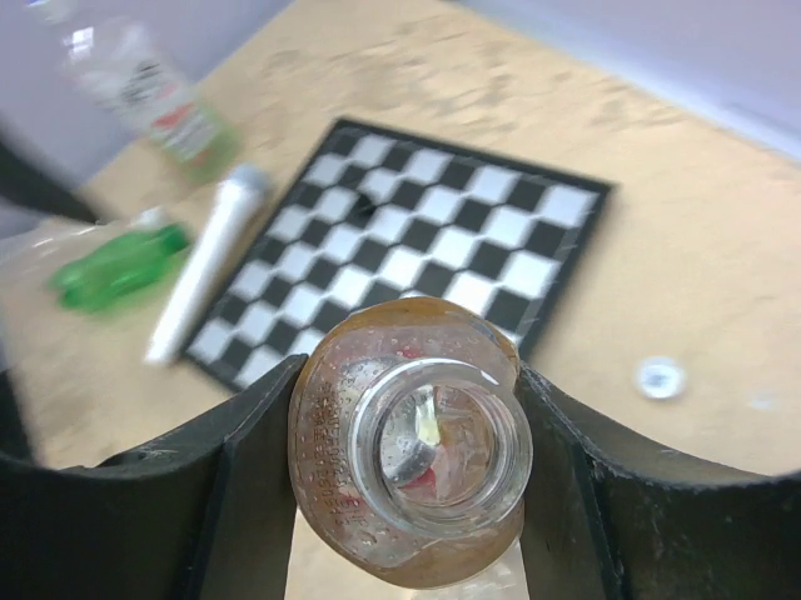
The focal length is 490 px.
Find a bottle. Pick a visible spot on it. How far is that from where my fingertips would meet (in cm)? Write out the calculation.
Where the fingertips would meet: pixel (405, 366), depth ~ 14.9 cm
Bottle: pixel (115, 63), depth ~ 47.3 cm
Ahead = object depth - fingertip depth = 47.3 - 14.9 = 32.4 cm
Right of the fingertips ~ -28.5 cm
Down from the fingertips ~ -25.6 cm
Straight-line distance = sqrt(ahead**2 + right**2 + down**2) = sqrt(32.4**2 + (-28.5)**2 + (-25.6)**2) = 50.2 cm
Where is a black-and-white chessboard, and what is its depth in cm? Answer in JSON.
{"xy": [477, 230], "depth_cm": 43.6}
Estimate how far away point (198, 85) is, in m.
0.714
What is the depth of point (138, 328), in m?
0.551
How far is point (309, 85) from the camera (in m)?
0.627
